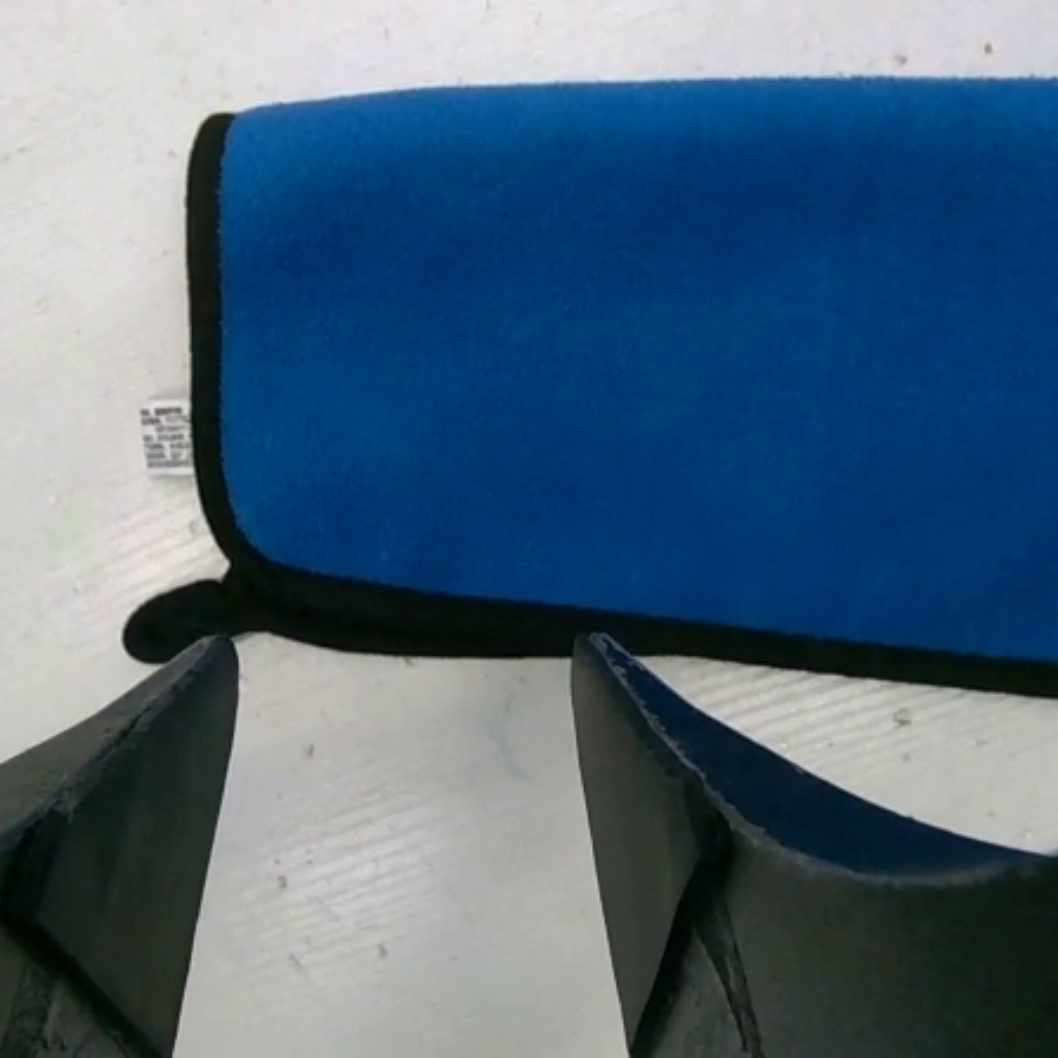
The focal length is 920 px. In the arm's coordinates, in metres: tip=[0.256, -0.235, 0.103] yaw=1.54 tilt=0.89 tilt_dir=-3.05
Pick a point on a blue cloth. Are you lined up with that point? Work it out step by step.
Blue cloth: at (827, 360)
Going straight down, the gripper lands at: (469, 608)
Error right in the image ≈ 0.087 m
Error up in the image ≈ 0.062 m
Image right, in the arm's axes = (cos(yaw), sin(yaw)) = (cos(1.54), sin(1.54)) = (0.031, 1.000)
Image up, in the arm's axes = (-sin(yaw), cos(yaw)) = (-1.000, 0.031)
Move = error right × image right + error up × image up = 0.087 × (0.031, 1.000) + 0.062 × (-1.000, 0.031) = (-0.059, 0.089) m
Goal = tip + move = (0.256, -0.235) + (-0.059, 0.089) = (0.197, -0.146) m
Length of the move = √((-0.059)² + 0.089²) = 0.107 m
Lined up (within 0.02 m)? 0.107 ≥ 0.02, so no
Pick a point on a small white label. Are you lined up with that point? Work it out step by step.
Small white label: at (166, 419)
Going straight down, the gripper lands at: (469, 608)
Error right in the image ≈ -0.084 m
Error up in the image ≈ 0.050 m
Image right, in the arm's axes = (cos(yaw), sin(yaw)) = (cos(1.54), sin(1.54)) = (0.031, 1.000)
Image up, in the arm's axes = (-sin(yaw), cos(yaw)) = (-1.000, 0.031)
Move = error right × image right + error up × image up = -0.084 × (0.031, 1.000) + 0.050 × (-1.000, 0.031) = (-0.053, -0.082) m
Goal = tip + move = (0.256, -0.235) + (-0.053, -0.082) = (0.203, -0.317) m
Length of the move = √((-0.053)² + (-0.082)²) = 0.098 m
Lined up (within 0.02 m)? 0.098 ≥ 0.02, so no
